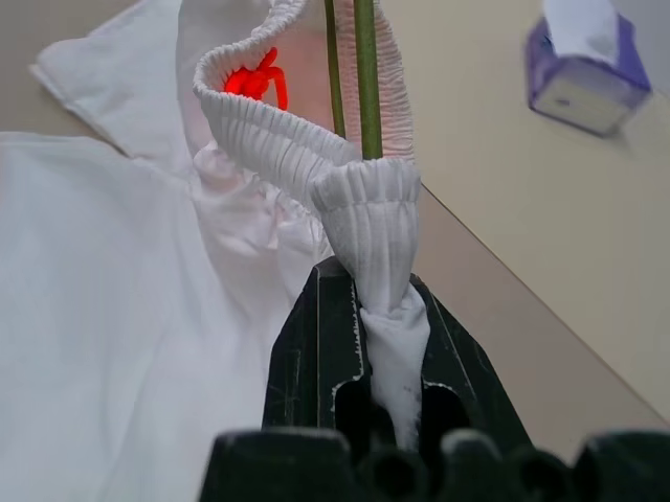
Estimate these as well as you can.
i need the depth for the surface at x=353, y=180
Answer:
6.9 cm
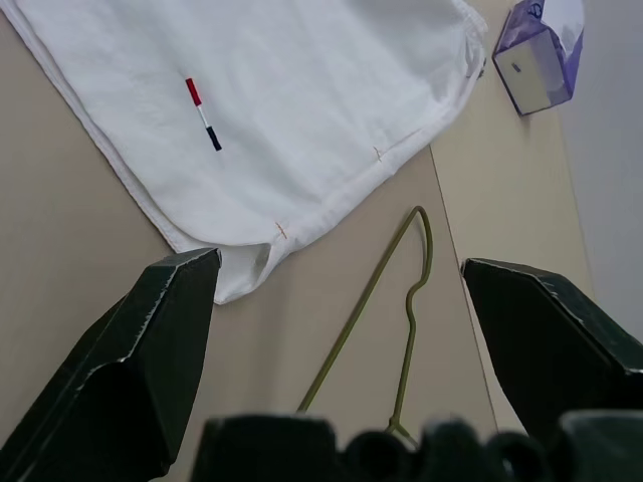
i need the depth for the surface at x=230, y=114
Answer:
20.0 cm
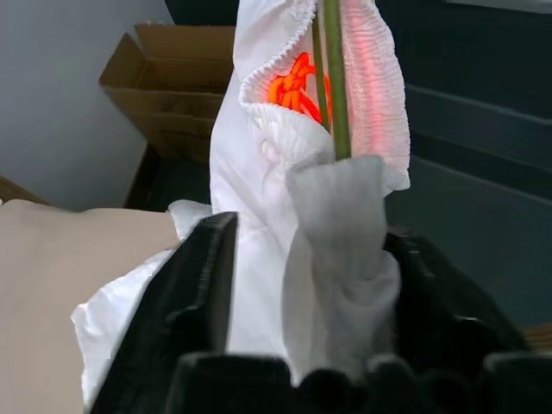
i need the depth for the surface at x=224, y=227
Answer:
8.3 cm
